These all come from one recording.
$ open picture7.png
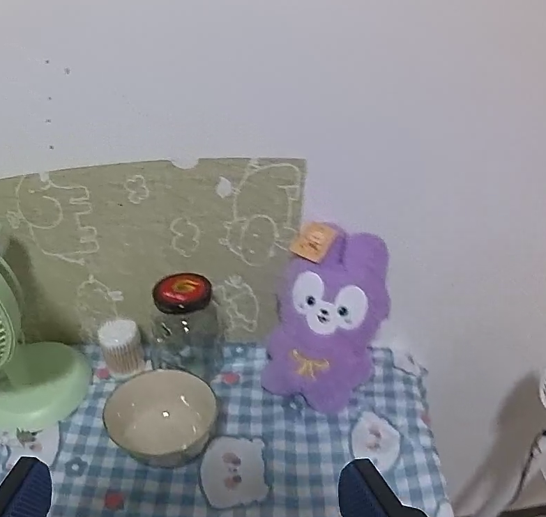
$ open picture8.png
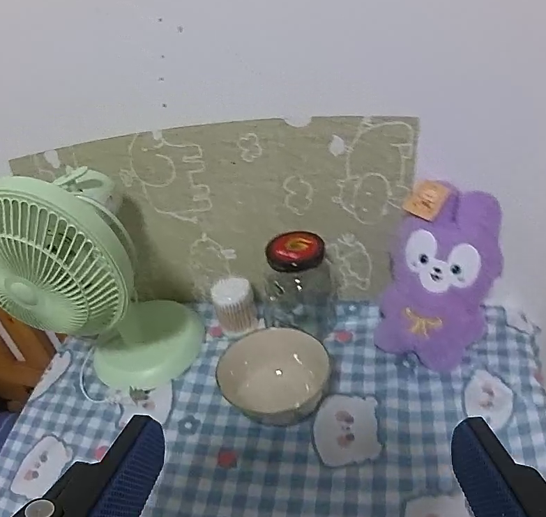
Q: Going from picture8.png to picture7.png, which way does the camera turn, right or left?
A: right
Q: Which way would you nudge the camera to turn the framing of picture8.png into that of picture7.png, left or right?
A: right
